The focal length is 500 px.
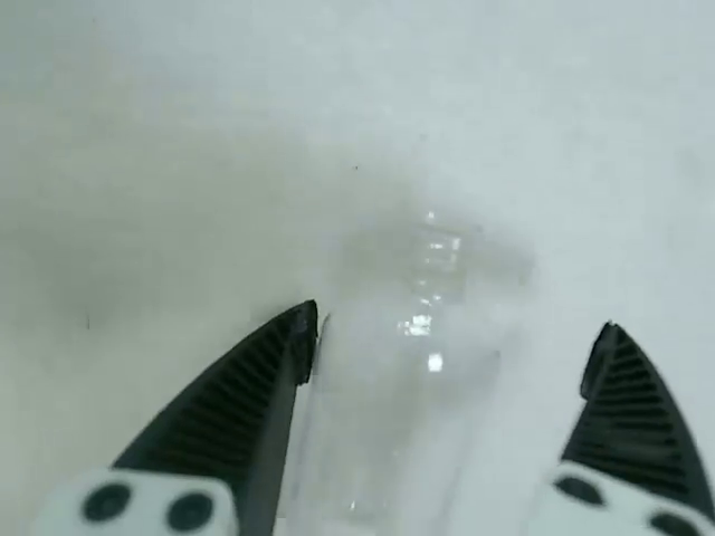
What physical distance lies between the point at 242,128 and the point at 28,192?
0.054 meters

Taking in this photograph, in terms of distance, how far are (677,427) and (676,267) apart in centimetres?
6.8

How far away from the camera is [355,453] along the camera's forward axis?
15.6 cm

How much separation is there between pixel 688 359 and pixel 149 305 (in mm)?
157

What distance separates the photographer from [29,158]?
0.120m

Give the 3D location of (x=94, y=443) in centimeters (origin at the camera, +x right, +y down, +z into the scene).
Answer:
(-7.7, 4.9, 14.2)

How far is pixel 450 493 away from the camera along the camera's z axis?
164mm

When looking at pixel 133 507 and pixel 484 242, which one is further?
pixel 484 242

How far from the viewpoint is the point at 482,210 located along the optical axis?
0.441 ft

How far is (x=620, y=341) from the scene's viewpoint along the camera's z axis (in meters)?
0.115

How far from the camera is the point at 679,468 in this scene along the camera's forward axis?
81 millimetres

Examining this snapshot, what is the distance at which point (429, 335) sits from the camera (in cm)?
14.6

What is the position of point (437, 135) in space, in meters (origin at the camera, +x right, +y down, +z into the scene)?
(0.017, -0.034, 0.127)

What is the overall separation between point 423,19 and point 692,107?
0.074 m

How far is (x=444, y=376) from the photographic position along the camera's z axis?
0.494 feet

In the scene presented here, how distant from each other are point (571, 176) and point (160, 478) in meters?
0.116

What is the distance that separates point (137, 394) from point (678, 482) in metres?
0.128

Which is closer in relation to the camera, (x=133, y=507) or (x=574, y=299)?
(x=133, y=507)

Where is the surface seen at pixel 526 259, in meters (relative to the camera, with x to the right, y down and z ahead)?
(0.044, -0.002, 0.140)

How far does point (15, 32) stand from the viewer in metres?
0.111
